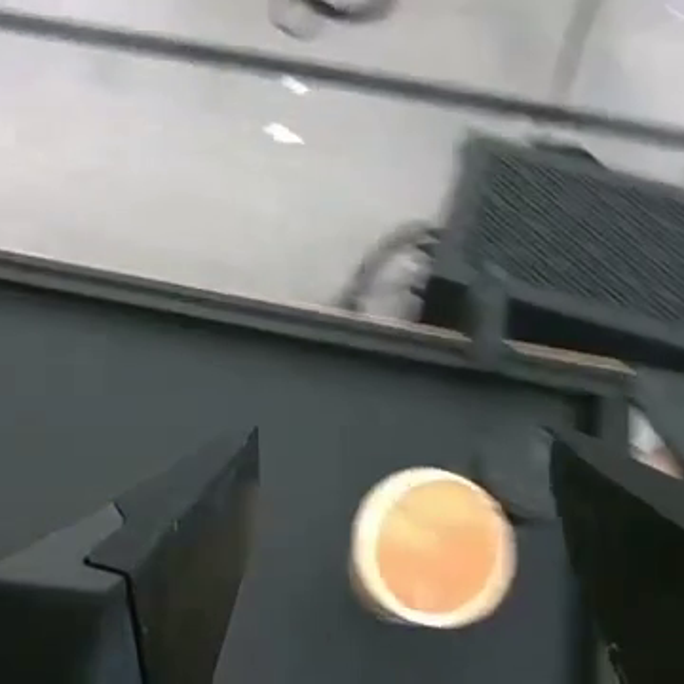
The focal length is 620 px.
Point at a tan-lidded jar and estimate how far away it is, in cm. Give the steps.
Location: (432, 538)
Edges: (353, 538), (513, 558)
Size in the image = √((513 - 353)² + (558 - 538)²) = 161 px
Actual size ≈ 6.2 cm
Depth = focal length × actual size / size in the image = 620 × 6.2 / 161 = 23.9 cm
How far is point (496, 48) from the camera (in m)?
1.71
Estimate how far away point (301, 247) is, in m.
1.41
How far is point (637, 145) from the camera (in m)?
1.54
